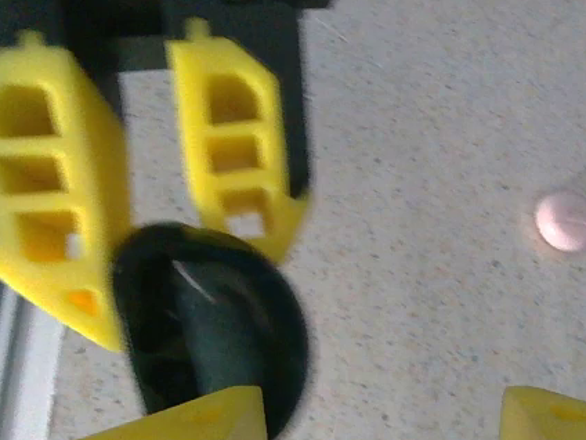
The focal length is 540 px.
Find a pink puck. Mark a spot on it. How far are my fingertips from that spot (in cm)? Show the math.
Where the fingertips would meet: at (383, 412), depth ≈ 9.3 cm
Pink puck: at (567, 222), depth ≈ 40.7 cm
Ahead = object depth - fingertip depth = 40.7 - 9.3 = 31.4 cm
Right of the fingertips ≈ 14.3 cm
Down from the fingertips ≈ -2.7 cm
Straight-line distance = √(ahead² + right² + down²) = √(31.4² + 14.3² + (-2.7)²) = 34.6 cm
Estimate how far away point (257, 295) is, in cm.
9.4
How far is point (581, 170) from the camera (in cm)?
45.5
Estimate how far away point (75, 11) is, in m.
0.108
